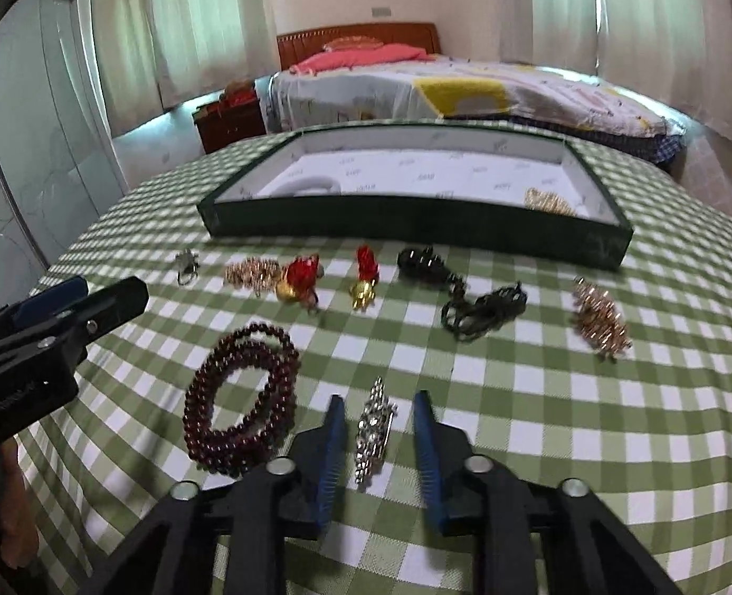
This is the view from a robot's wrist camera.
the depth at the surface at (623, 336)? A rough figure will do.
13 cm.
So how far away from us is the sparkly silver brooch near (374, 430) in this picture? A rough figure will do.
12 cm.
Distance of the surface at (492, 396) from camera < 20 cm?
Yes.
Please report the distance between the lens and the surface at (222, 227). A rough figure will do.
25 cm.
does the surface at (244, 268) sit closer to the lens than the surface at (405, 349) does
No.
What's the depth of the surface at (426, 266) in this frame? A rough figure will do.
18 cm.
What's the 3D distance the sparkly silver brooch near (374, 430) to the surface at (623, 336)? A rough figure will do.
13 cm.
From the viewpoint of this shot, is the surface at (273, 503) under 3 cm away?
No.
